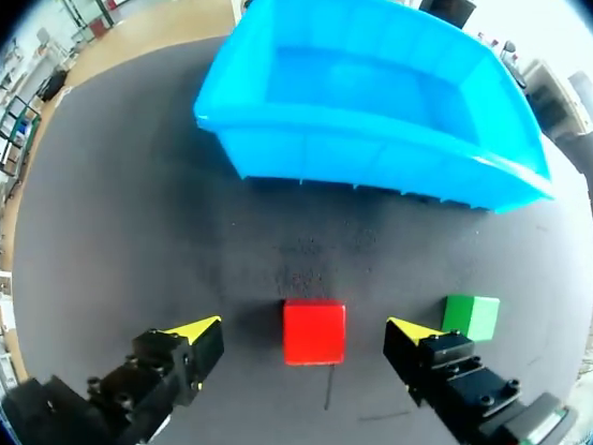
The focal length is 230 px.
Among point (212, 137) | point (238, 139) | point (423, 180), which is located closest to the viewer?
point (238, 139)

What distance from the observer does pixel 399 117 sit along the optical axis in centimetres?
15.2

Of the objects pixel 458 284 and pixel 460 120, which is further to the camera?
pixel 460 120

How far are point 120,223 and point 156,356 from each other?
4.69 inches

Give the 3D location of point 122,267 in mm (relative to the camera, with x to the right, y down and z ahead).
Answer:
(-123, 29, 123)

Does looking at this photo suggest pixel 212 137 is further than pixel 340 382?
Yes

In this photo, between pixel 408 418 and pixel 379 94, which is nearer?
pixel 408 418

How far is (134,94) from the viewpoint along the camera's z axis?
0.160 metres

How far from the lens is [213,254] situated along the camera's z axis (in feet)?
0.420

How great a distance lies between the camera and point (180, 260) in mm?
126

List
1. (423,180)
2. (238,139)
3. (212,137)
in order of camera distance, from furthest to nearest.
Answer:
(212,137) → (423,180) → (238,139)

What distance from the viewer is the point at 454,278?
0.421 ft

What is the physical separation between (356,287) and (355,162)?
0.071m

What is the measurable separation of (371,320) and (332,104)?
151 mm

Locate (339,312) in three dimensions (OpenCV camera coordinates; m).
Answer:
(0.020, 0.042, 0.097)

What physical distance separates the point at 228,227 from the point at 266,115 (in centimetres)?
7.7

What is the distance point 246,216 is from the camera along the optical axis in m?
0.134

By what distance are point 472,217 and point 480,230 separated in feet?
0.046

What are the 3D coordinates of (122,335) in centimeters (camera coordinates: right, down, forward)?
(-12.7, 7.8, 11.1)

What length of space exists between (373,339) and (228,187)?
131 millimetres

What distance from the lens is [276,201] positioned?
13.7 centimetres

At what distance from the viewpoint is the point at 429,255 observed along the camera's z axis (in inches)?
5.18

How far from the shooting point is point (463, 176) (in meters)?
0.098
